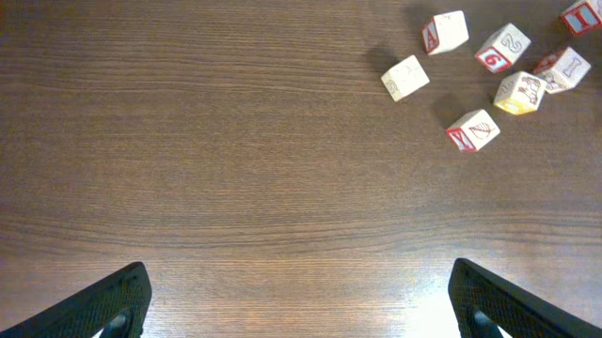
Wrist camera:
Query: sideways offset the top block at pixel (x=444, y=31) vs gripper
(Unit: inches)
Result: right 5.6 inches
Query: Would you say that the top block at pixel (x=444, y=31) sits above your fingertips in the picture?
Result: yes
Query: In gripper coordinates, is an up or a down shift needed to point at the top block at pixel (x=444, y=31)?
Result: up
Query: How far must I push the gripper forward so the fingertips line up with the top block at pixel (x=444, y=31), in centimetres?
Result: approx. 26.0 centimetres
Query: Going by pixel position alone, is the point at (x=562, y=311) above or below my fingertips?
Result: below
